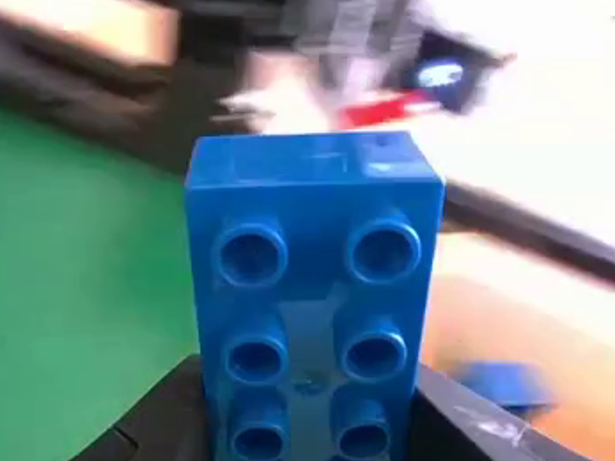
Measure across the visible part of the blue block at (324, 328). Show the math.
Real size ≈ 3.0 cm
Edge pixels: (199, 332), (422, 326)
Size in the image = √((422 − 199)² + (332 − 326)²) = 223 px
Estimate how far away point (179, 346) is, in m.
0.227
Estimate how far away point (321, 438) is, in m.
0.089
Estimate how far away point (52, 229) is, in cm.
25.3
